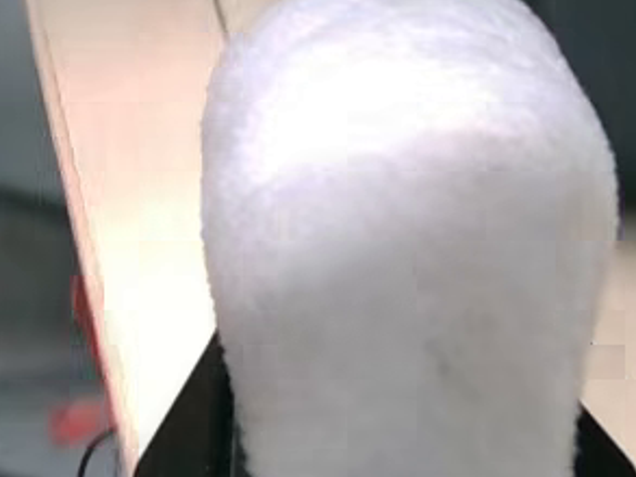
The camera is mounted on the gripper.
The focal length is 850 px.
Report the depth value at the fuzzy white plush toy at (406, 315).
2.2 inches
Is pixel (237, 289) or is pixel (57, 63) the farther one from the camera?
pixel (57, 63)
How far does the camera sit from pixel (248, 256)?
2.3 inches
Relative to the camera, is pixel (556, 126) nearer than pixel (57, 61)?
yes
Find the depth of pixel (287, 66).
2.5 inches
